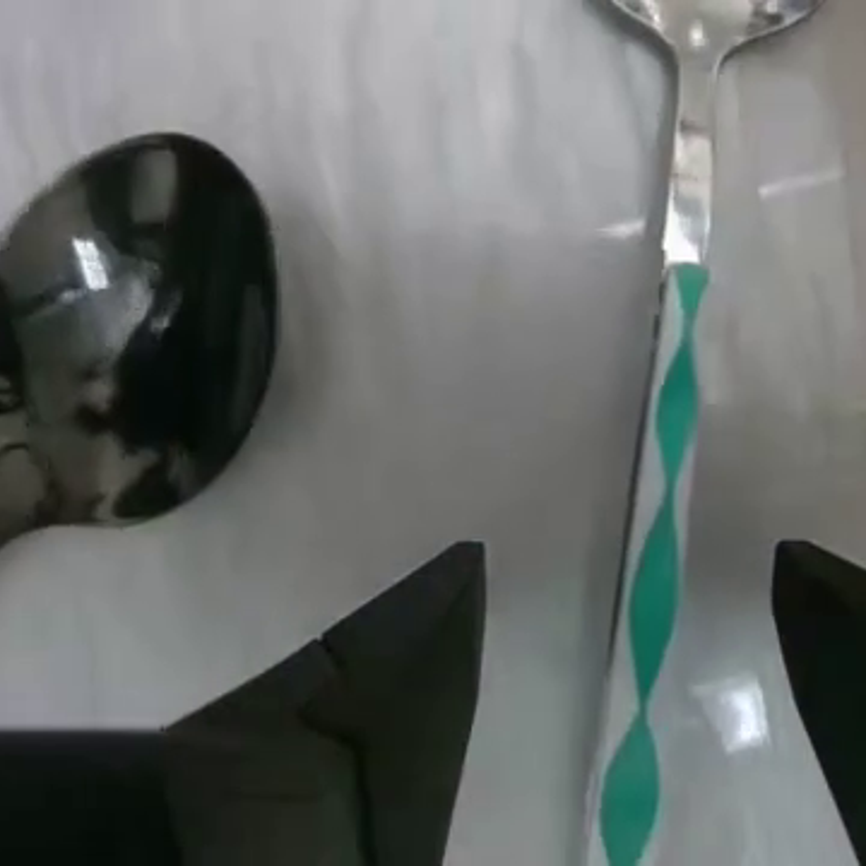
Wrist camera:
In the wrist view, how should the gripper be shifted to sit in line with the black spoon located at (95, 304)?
6.5 cm to the left; 3.8 cm up.
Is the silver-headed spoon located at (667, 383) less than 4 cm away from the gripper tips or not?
Yep.
